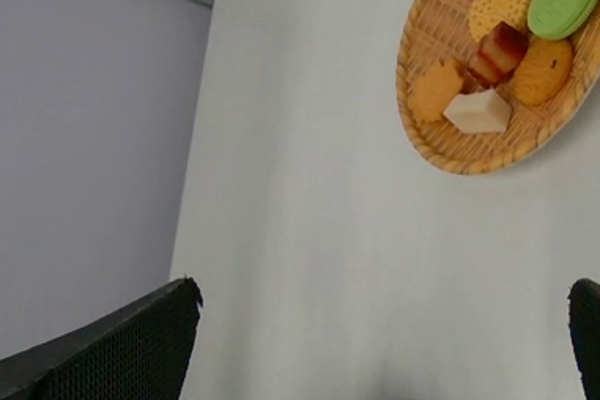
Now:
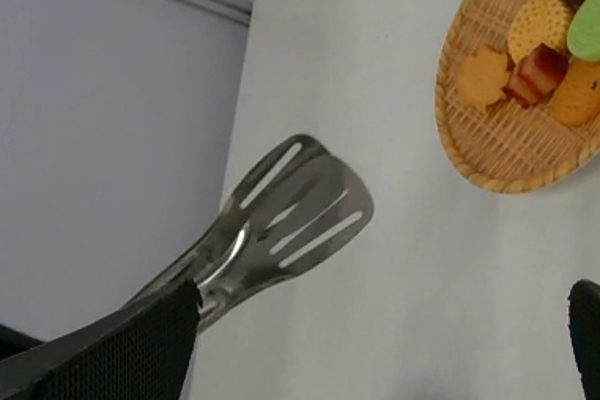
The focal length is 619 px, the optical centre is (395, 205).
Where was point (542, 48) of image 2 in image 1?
[502, 26]
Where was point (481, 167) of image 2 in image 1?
[441, 148]
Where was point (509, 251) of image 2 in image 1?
[470, 233]
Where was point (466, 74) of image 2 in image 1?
[428, 54]
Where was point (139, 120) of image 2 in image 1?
[99, 103]
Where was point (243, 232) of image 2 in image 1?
moved
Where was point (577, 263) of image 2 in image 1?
[536, 245]
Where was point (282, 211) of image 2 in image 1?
moved
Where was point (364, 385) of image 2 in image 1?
[326, 371]
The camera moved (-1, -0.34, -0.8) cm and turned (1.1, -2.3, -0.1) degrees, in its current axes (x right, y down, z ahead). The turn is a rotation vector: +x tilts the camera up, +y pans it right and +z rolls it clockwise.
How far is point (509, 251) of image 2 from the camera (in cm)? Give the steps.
Same point in image 1: (470, 233)
Lens distortion: small
Without the rotation = (470, 233) rotated by (-1.1, 2.3, 0.1) degrees = (495, 245)
Shift in x = 495 - 509 = -14 px
Pixels from centre = 495 - 395 = 100 px
Depth = (focal length * move right - pixels from centre * move ahead) / shift = (619 * (-1) - 100 * (-0.8)) / (-14) = (-619 - (-80)) / (-14) = -539 / (-14) = 38.5 cm
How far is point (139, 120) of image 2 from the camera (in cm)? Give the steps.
Same point in image 1: (99, 103)
Lens distortion: small
Without the rotation = (99, 103) rotated by (-1.1, 2.3, 0.1) degrees = (130, 116)
Shift in x = 130 - 139 = -9 px, too small to triangulate
Depth by eye ≈ 87.3 cm
